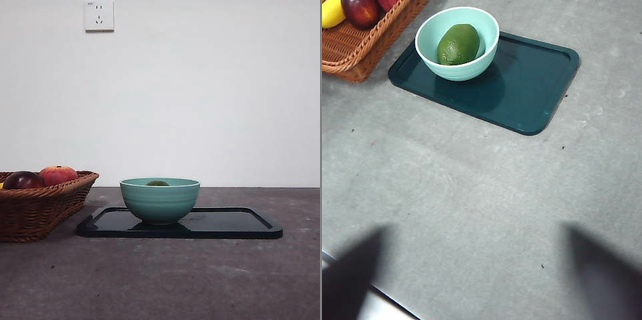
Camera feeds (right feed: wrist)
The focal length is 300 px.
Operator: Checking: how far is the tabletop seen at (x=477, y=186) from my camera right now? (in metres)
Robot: About 0.380 m
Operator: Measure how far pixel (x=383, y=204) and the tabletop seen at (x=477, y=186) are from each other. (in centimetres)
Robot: About 12.2 cm
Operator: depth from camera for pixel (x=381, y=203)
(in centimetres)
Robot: About 38.1 cm
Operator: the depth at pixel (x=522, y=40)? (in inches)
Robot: About 19.2 in
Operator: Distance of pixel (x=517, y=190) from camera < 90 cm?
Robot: Yes
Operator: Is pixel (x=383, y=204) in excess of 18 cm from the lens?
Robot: Yes
